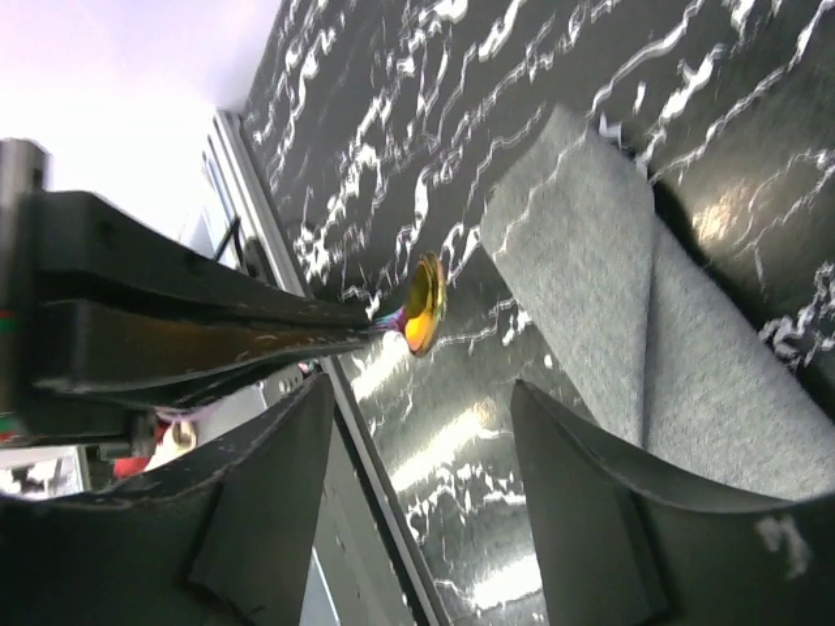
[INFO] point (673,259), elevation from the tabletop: 21mm
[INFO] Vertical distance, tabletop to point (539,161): 36mm
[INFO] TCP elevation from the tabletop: 161mm
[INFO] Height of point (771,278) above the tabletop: 0mm
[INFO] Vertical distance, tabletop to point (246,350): 189mm
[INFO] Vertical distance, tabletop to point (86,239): 235mm
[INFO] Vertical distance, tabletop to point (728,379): 21mm
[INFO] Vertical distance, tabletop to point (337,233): 0mm
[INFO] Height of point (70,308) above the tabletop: 240mm
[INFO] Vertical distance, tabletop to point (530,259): 33mm
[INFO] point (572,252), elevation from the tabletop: 28mm
